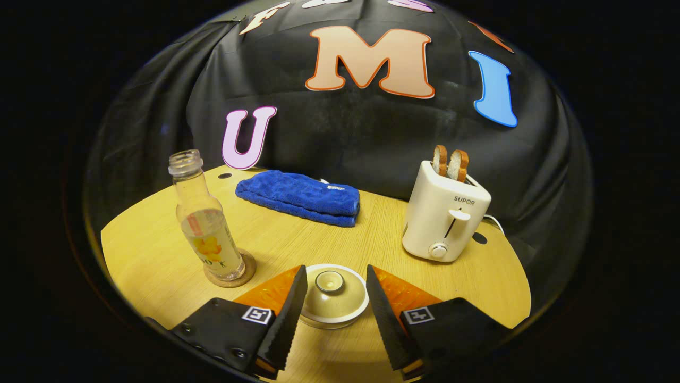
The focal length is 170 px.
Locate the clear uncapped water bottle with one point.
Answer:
(207,223)

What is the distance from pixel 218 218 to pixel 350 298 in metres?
0.172

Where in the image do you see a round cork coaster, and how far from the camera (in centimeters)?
(249,271), 21.5 centimeters

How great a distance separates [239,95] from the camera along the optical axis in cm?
52.8

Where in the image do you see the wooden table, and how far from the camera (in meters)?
(382, 229), 0.374 meters

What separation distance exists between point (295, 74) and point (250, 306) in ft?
2.173

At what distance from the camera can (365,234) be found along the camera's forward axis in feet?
1.149

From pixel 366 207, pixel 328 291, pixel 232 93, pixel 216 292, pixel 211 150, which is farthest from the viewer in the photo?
pixel 211 150

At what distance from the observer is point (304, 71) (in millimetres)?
410

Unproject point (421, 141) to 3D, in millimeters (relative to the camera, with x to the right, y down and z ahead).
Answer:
(231, -178, 423)

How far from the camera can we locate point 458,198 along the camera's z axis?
0.687 feet

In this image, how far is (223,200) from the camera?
1.311 feet

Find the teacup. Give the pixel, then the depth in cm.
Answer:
[333,313], 12.7 cm

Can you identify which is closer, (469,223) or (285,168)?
(469,223)

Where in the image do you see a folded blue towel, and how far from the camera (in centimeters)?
(297,197), 39.8 centimeters

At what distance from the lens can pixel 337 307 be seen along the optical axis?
13.1 centimetres

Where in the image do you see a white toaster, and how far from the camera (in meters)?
(443, 217), 0.230 meters

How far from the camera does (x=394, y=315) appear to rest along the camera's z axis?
6.6cm

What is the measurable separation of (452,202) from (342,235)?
22.0cm

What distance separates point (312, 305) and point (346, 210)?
25.2 centimetres

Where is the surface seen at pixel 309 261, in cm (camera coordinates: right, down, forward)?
(-5.1, 12.3, 26.4)

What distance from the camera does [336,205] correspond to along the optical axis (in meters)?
0.374

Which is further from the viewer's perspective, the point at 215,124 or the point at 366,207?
the point at 215,124
